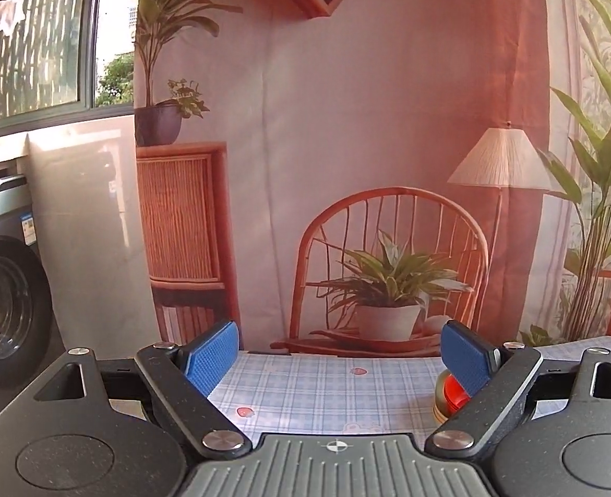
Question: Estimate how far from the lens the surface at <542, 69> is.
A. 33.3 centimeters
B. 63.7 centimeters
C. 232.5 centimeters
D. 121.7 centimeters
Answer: B.

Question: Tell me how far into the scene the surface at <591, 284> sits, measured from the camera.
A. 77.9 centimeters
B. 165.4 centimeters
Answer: A.

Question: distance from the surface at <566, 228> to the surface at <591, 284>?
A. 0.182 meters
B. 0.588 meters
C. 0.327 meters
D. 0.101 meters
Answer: A.

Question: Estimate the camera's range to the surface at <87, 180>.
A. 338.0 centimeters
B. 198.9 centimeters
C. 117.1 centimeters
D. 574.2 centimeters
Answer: C.

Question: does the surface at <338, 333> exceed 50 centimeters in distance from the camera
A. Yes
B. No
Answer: A.

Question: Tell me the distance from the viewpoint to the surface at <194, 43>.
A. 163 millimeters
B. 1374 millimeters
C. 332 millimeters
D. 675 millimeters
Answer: D.

